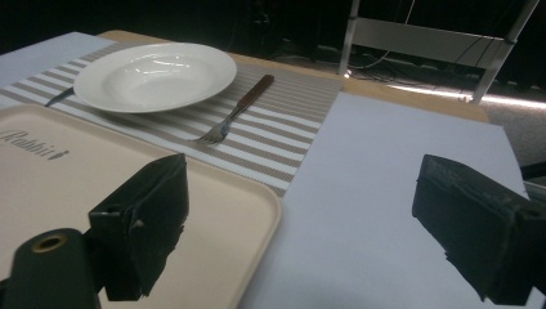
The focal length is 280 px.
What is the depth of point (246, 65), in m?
0.515
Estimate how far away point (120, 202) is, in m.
0.063
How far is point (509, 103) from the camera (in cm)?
165.4
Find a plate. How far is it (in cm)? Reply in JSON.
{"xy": [156, 77], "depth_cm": 43.4}
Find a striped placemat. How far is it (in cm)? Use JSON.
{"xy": [262, 151], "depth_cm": 32.0}
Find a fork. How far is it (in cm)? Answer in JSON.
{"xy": [215, 135], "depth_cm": 33.5}
